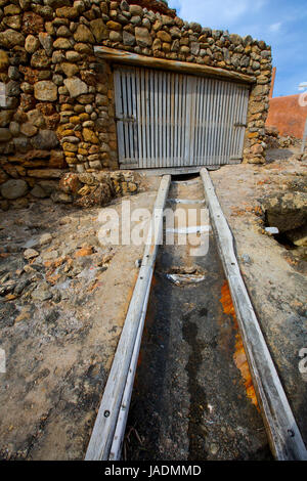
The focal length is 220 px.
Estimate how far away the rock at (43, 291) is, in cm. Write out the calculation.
Opposite edges: (31, 293), (52, 293)
Physical span ≈ 20.3 cm
Apparent span = 52 - 31 = 21 px
Distance = focal length × physical span / apparent span = 220 × 20.3 / 21 = 212.7 cm
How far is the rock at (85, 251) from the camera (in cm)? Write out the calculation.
Opposite edges: (75, 253), (93, 249)
Physical span ≈ 23.0 cm
Apparent span = √((93 - 75)² + (253 - 249)²) = 18 px
Distance = focal length × physical span / apparent span = 220 × 23.0 / 18 = 281.1 cm
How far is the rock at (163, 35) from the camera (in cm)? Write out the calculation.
Opposite edges: (157, 32), (171, 40)
Physical span ≈ 32.7 cm
Apparent span = √((171 - 157)² + (40 - 32)²) = 16 px
Distance = focal length × physical span / apparent span = 220 × 32.7 / 16 = 449.6 cm
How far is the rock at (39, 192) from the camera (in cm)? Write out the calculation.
Opposite edges: (30, 194), (47, 194)
Physical span ≈ 30.6 cm
Apparent span = 47 - 30 = 17 px
Distance = focal length × physical span / apparent span = 220 × 30.6 / 17 = 396.0 cm
